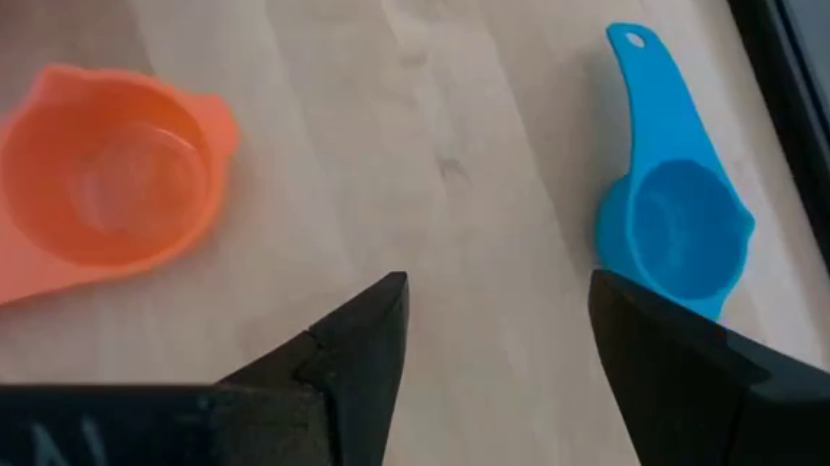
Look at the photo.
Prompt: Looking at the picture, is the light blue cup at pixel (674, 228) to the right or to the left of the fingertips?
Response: right

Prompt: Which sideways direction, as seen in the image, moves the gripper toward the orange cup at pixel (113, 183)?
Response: left

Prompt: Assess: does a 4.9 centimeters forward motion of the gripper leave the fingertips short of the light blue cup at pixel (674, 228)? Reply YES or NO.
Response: YES

